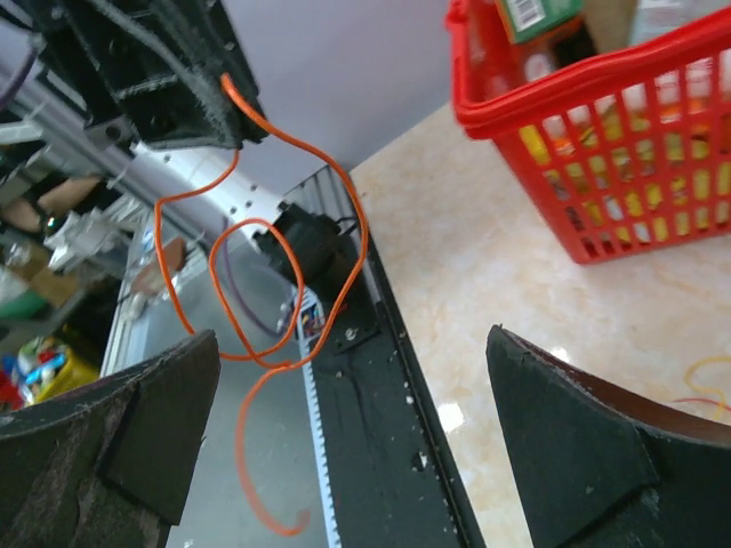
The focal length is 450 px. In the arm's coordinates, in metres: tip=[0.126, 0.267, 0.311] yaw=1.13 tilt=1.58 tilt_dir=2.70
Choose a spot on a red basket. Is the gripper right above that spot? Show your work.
Red basket: pixel (615, 143)
Where the gripper would land: (554, 517)
Offset right in the image ≈ 0.128 m
Offset up in the image ≈ 0.183 m
Image right, in the arm's axes = (cos(yaw), sin(yaw)) = (cos(1.13), sin(1.13)) = (0.427, 0.904)
Image up, in the arm's axes = (-sin(yaw), cos(yaw)) = (-0.904, 0.427)
Move = offset right · image right + offset up · image up = 0.128 · (0.427, 0.904) + 0.183 · (-0.904, 0.427) = (-0.111, 0.194) m
New position = tip + move = (0.126, 0.267) + (-0.111, 0.194) = (0.015, 0.461) m
Distance to move = √((-0.111)² + 0.194²) = 0.224 m
Lined up (within 0.02 m)? 0.224 ≥ 0.02, so no
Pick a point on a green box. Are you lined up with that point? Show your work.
Green box: pixel (527, 17)
Where the gripper would land: (554, 517)
Offset right in the image ≈ 0.119 m (measured in the arm's xy plane; from this camera angle, the point appears left of the landing spot)
Offset up in the image ≈ 0.376 m
Image right, in the arm's axes = (cos(yaw), sin(yaw)) = (cos(1.13), sin(1.13)) = (0.427, 0.904)
Image up, in the arm's axes = (-sin(yaw), cos(yaw)) = (-0.904, 0.427)
Move = offset right · image right + offset up · image up = 0.119 · (0.427, 0.904) + 0.376 · (-0.904, 0.427) = (-0.289, 0.268) m
New position = tip + move = (0.126, 0.267) + (-0.289, 0.268) = (-0.163, 0.535) m
Distance to move = √((-0.289)² + 0.268²) = 0.394 m
Lined up (within 0.02 m)? 0.394 ≥ 0.02, so no
